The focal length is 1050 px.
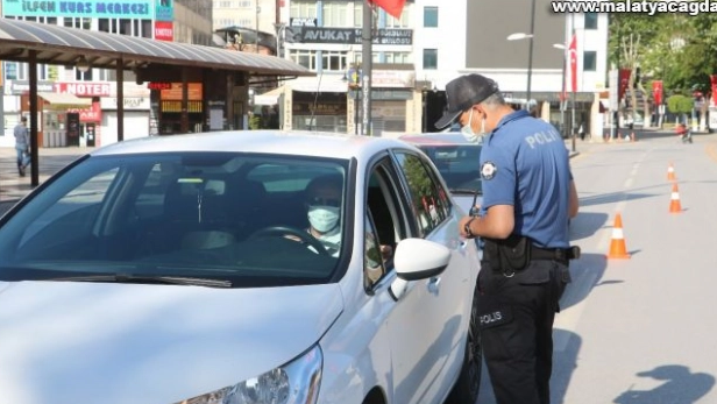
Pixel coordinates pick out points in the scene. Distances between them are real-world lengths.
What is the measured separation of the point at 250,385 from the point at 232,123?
1157 inches

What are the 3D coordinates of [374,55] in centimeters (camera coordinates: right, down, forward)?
(118, -1099, 7862)

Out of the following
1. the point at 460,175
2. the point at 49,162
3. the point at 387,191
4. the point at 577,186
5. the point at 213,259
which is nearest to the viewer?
the point at 213,259

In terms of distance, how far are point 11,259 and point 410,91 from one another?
237 ft

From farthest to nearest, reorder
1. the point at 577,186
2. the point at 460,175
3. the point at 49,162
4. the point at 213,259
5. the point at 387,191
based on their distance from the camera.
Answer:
the point at 49,162 → the point at 577,186 → the point at 460,175 → the point at 387,191 → the point at 213,259

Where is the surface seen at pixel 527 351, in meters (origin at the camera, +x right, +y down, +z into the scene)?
(0.70, 0.62, 4.33)

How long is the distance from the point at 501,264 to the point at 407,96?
72.1 metres

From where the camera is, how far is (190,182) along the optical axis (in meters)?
4.53

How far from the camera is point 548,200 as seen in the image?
4.40m

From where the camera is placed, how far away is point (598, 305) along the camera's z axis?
964 cm

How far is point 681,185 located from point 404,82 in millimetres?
48552

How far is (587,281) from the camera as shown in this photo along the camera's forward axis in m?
11.2

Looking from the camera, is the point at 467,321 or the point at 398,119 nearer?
the point at 467,321

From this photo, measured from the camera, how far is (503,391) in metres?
4.37

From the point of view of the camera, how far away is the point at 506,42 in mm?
78139

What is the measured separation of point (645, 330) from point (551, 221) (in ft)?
14.5

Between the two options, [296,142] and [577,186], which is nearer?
[296,142]

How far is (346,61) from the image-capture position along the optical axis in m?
79.5

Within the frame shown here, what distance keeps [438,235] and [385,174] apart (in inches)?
23.7

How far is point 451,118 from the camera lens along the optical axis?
4.51 m

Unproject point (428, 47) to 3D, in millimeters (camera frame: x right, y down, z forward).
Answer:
(5310, -11671, 79047)

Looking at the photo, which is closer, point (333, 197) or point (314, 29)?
point (333, 197)

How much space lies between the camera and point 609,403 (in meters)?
6.25
